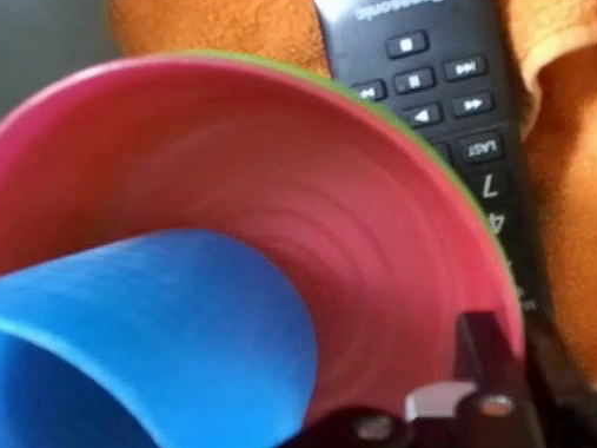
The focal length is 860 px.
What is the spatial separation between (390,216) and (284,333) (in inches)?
1.27

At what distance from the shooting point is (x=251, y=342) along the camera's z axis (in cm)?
15.8

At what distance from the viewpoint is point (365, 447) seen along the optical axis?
11.3 cm

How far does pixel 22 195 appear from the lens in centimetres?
17.7

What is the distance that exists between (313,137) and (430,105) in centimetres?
7.5

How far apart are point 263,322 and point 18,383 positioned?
53mm

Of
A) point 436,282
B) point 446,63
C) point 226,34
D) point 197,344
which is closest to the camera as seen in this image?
point 197,344

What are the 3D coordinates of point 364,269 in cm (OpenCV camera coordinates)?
(1.4, 1.0, 18.3)

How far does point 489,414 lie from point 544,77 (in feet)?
0.51

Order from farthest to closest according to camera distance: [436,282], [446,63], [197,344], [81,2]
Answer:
[81,2], [446,63], [436,282], [197,344]

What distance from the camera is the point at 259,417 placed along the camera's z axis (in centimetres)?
15.0

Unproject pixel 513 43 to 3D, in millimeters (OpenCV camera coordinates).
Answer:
(60, -50, 240)

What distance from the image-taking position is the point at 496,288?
0.15 meters

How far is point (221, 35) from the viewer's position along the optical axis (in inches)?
10.48

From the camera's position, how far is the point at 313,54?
265mm

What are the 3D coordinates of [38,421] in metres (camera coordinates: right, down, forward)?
(-0.054, 0.041, 0.180)

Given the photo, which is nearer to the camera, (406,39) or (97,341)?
(97,341)

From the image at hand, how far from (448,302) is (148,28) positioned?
146mm

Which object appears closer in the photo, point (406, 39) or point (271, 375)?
point (271, 375)

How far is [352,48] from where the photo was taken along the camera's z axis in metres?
0.25

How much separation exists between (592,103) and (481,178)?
4.1 centimetres

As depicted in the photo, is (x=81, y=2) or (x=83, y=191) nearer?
(x=83, y=191)

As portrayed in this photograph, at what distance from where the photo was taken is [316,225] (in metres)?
0.18
